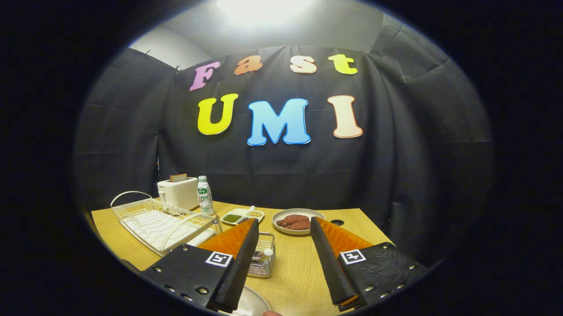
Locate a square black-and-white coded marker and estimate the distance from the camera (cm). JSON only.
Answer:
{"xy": [218, 258], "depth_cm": 6.1}

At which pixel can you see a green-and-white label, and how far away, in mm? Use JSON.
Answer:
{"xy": [203, 195], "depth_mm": 511}

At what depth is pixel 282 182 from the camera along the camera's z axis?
0.753 metres

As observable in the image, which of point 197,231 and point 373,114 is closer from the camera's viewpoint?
point 197,231

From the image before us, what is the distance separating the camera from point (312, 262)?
0.869ft

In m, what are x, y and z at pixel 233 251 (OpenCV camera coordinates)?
(-0.037, 0.072, 0.080)

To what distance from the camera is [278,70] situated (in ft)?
2.480

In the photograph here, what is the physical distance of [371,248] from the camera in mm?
67

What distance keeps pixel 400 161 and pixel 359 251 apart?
78.9 centimetres

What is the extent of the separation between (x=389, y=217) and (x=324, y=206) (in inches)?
16.28

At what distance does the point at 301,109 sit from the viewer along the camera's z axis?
0.741 m

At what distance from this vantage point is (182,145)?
31.74 inches

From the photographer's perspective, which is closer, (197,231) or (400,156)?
(197,231)

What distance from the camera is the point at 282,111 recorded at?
0.751 metres

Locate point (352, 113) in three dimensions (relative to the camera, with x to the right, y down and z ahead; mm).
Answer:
(373, -328, 702)

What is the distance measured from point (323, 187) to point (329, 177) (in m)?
0.066

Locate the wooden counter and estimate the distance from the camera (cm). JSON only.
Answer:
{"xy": [303, 263], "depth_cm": 26.3}

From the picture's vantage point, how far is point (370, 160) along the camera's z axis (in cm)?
68.4

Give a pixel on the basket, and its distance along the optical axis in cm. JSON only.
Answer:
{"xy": [262, 260], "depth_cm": 19.4}

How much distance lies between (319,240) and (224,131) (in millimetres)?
834
